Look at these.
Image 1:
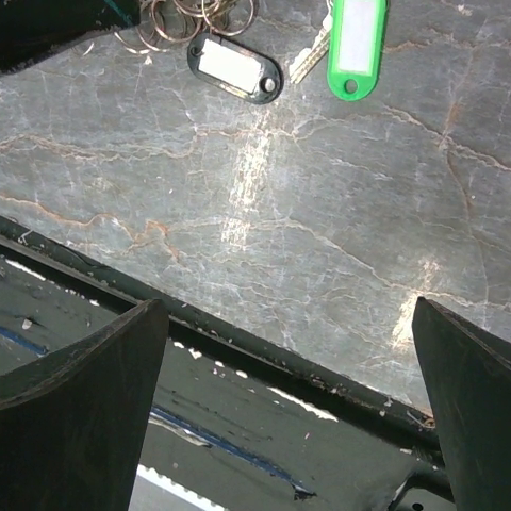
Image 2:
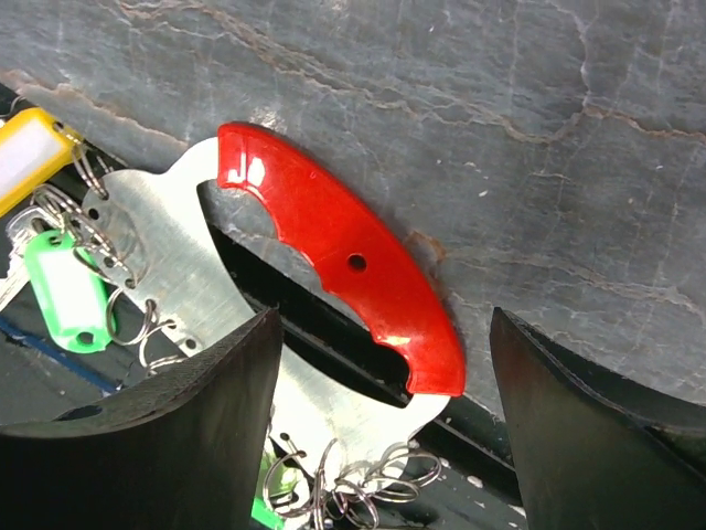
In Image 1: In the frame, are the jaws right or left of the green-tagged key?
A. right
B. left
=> B
